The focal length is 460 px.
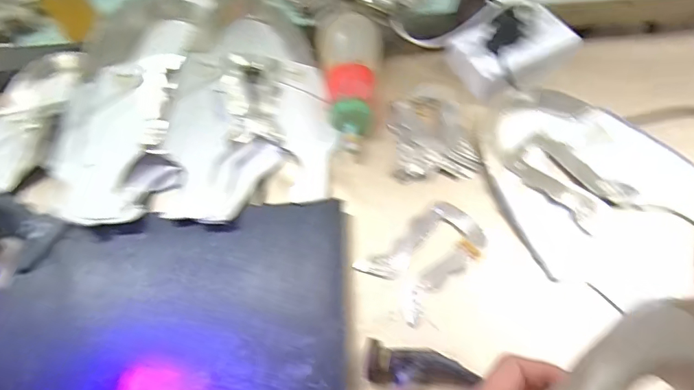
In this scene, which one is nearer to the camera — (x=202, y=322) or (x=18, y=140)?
(x=202, y=322)

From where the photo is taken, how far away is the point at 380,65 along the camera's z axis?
20.04 inches

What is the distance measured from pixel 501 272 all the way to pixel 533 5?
0.287 metres

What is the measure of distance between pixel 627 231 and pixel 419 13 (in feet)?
1.048

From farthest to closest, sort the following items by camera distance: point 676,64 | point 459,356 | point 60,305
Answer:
point 676,64 > point 60,305 > point 459,356

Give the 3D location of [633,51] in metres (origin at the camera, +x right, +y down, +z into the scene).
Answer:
(0.324, -0.162, 0.506)

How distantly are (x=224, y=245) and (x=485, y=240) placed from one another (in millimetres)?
237

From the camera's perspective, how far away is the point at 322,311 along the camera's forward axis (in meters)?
0.387

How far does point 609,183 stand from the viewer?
0.427m

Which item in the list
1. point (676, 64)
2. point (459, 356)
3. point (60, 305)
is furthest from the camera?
point (676, 64)

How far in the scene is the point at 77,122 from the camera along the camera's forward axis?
49.3cm

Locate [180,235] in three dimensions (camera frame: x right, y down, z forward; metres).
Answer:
(-0.149, 0.036, 0.427)

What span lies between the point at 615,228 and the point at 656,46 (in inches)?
9.86

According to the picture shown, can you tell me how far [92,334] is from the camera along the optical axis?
40.7cm

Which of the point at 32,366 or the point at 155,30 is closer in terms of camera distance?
the point at 32,366

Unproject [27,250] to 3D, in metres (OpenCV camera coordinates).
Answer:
(-0.294, 0.051, 0.443)

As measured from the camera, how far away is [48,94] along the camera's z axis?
1.866 ft

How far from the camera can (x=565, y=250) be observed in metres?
0.406

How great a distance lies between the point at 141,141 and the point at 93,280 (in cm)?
14.9

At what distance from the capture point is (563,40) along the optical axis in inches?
19.29

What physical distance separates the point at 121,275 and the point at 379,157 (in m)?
0.262

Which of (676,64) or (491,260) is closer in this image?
(491,260)

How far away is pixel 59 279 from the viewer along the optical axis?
43.3 centimetres
